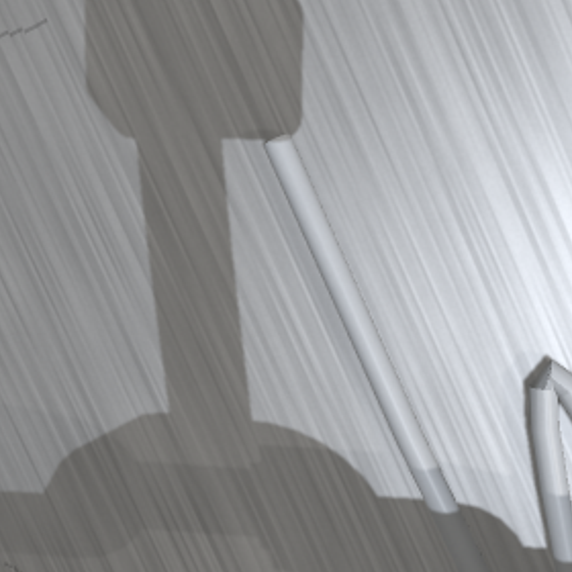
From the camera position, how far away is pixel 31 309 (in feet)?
0.62

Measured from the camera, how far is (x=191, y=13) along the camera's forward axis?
6.94 inches

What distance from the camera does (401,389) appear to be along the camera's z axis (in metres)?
0.17

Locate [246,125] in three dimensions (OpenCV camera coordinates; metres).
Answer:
(-0.007, -0.030, 0.176)

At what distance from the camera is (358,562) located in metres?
0.18

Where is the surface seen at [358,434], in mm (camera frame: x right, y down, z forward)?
(14, 29, 175)

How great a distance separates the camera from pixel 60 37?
183 mm

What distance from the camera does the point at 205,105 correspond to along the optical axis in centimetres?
17.7

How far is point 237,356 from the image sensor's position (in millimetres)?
180

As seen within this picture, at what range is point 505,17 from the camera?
0.16m

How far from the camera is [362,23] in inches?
6.63
